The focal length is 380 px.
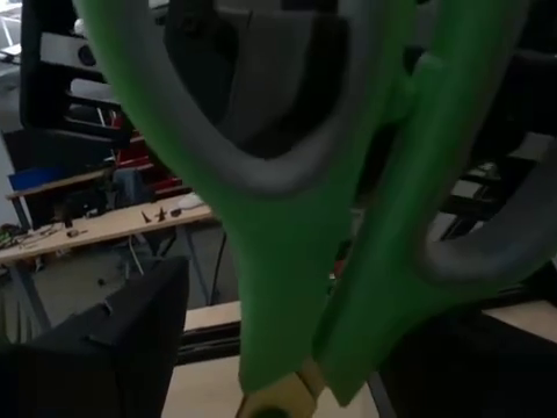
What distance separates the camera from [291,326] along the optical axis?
68mm

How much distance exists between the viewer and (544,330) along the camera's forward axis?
528 mm

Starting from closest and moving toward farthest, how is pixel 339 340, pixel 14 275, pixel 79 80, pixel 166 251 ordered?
1. pixel 339 340
2. pixel 79 80
3. pixel 14 275
4. pixel 166 251

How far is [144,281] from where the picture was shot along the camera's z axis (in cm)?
8.4

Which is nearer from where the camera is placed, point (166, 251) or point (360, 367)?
point (360, 367)

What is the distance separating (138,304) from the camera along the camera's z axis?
0.07 m

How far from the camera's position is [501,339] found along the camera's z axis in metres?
0.07

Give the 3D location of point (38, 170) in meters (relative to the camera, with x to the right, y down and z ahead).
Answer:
(-2.665, -0.434, 3.929)

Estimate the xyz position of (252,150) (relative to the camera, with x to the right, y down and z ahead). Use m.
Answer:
(-0.004, -0.009, 0.059)

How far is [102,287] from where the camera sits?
129.60 inches

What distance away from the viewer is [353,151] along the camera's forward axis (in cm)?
5.4

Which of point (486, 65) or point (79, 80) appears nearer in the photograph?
point (486, 65)

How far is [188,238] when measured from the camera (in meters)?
2.54

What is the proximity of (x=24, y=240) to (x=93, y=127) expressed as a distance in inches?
106.56

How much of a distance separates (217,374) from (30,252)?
2138 mm

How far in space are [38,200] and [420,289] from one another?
4.63 metres
